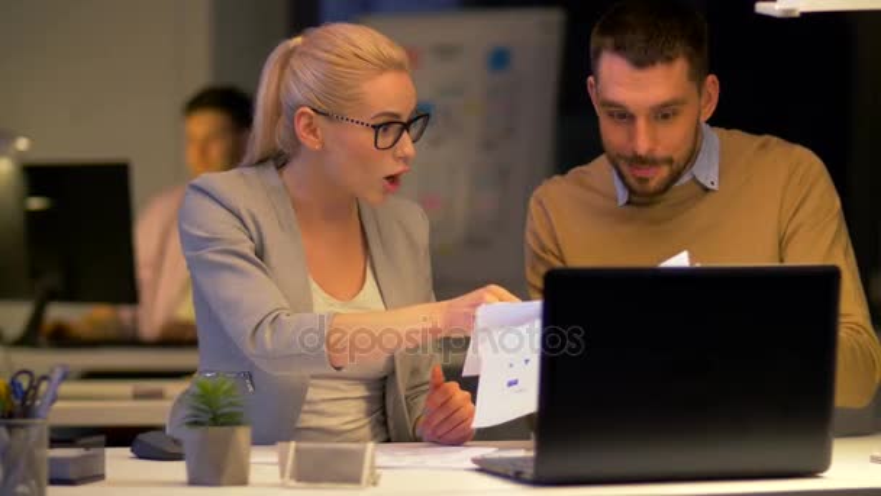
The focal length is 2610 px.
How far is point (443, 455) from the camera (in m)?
4.271
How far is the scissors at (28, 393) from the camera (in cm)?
349.9
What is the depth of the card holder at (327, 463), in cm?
367.9
